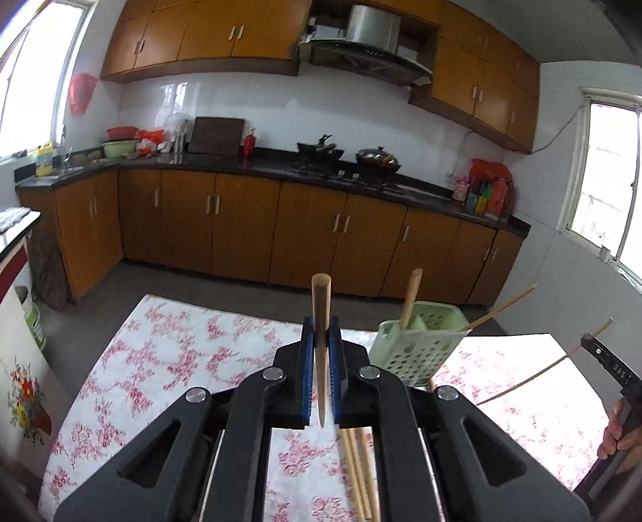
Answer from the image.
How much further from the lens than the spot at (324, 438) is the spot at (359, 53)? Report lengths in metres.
Seen from the camera, the spot at (359, 53) lies further off than the spot at (324, 438) by about 0.84 m.
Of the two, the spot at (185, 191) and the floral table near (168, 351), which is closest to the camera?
Between the spot at (185, 191) and the floral table near (168, 351), the one closer to the camera is the floral table near (168, 351).
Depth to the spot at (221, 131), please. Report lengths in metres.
From where the picture was taken, the spot at (221, 131) is about 1.62 m away.
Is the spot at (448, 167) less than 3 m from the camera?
yes
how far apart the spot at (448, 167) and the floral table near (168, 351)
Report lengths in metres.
Measured point to point, the spot at (448, 167) and the floral table near (168, 351) are 2.30 m apart.
